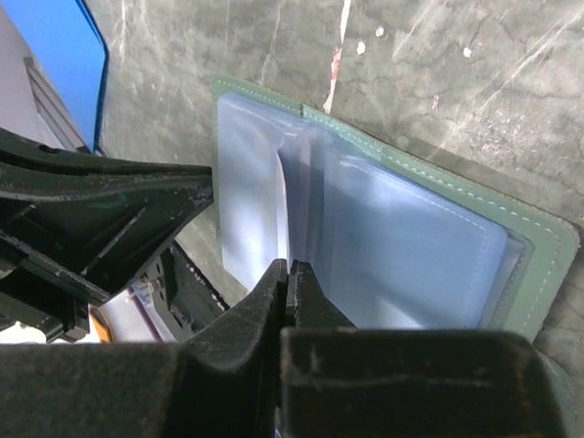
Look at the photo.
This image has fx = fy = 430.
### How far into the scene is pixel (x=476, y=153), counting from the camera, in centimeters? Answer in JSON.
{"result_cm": 11.2}

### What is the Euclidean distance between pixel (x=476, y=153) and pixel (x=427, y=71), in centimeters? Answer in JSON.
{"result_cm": 2.6}

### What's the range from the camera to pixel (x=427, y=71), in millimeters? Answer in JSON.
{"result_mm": 115}

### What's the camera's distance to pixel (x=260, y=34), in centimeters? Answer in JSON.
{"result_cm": 16.7}

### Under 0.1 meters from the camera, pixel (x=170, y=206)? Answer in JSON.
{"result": false}

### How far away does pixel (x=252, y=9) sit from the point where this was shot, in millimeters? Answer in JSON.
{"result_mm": 165}

